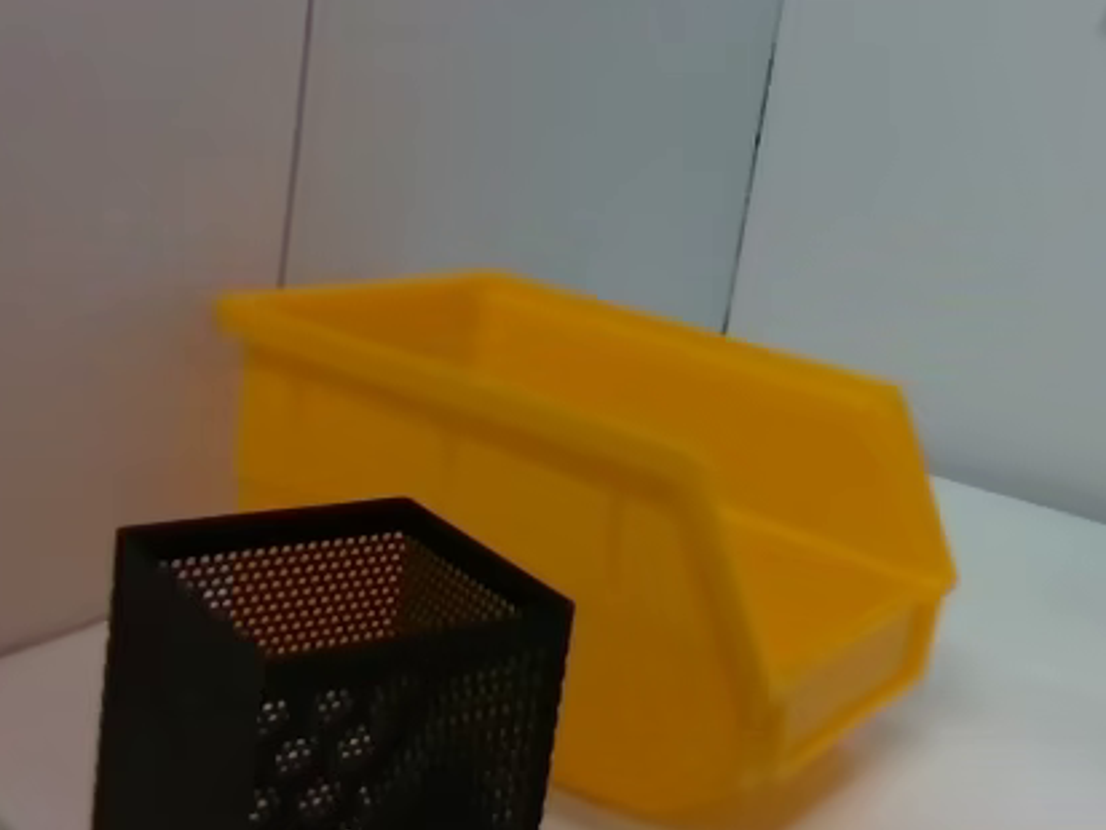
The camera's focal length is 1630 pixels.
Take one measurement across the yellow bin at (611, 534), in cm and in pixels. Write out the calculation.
Real size ≈ 23.7 cm
Opposite edges: (235, 451), (931, 648)
Apparent size = √((931 − 235)² + (648 − 451)²) = 723 px
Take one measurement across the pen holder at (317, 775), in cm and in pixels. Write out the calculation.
Real size ≈ 9.7 cm
Opposite edges: (101, 731), (549, 768)
Apparent size = √((549 − 101)² + (768 − 731)²) = 450 px
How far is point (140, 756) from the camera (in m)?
0.344
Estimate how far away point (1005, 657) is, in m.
0.665
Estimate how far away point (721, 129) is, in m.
0.900
